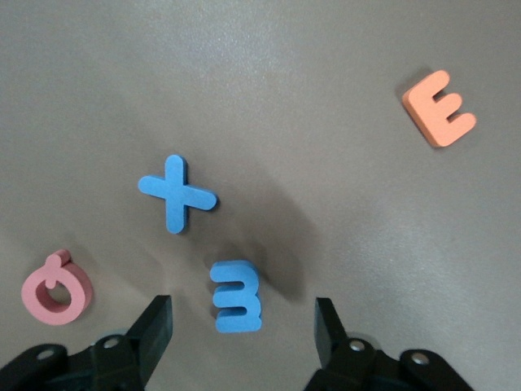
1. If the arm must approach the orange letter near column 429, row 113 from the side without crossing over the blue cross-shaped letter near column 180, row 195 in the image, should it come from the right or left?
right
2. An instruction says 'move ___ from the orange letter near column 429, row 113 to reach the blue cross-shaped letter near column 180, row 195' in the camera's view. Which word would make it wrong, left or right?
right
